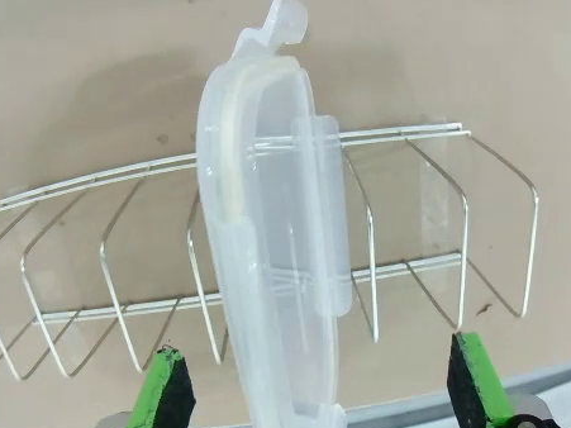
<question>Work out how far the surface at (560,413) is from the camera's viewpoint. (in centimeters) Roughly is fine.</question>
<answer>131 centimeters.</answer>
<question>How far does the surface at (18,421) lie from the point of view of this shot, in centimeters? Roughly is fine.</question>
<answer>34 centimeters.</answer>
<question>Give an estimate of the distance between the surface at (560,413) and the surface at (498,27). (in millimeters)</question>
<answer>1572 millimeters.</answer>
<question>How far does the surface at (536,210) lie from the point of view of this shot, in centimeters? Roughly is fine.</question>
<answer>28 centimeters.</answer>
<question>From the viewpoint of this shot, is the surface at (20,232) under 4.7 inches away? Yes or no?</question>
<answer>No.</answer>
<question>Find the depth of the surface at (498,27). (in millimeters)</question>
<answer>243 millimeters.</answer>
